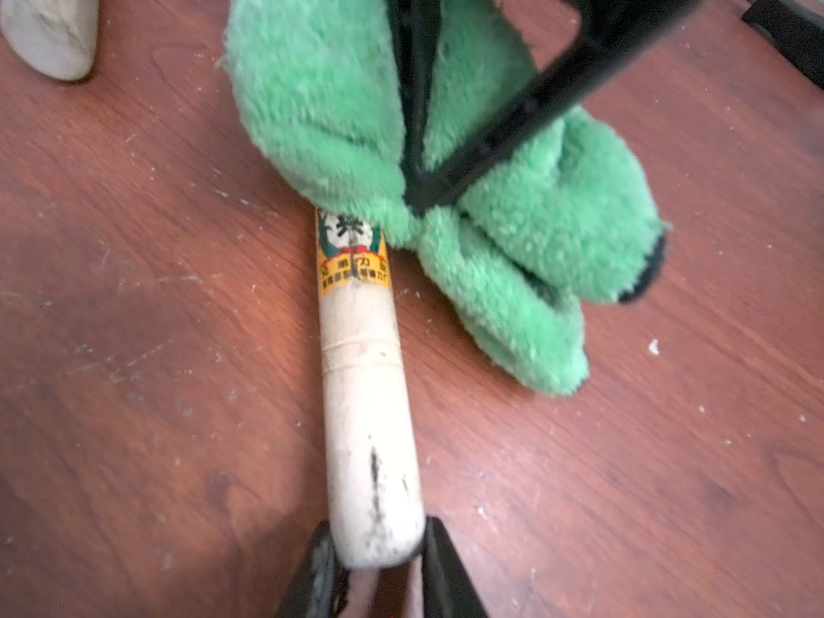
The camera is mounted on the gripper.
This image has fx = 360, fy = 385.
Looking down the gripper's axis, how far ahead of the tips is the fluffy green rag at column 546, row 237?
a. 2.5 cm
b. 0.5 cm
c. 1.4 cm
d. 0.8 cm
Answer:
a.
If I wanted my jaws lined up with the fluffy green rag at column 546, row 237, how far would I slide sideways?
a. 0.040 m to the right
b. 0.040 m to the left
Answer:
a.
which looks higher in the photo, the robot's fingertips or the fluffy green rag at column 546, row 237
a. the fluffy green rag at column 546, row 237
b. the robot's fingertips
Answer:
a.
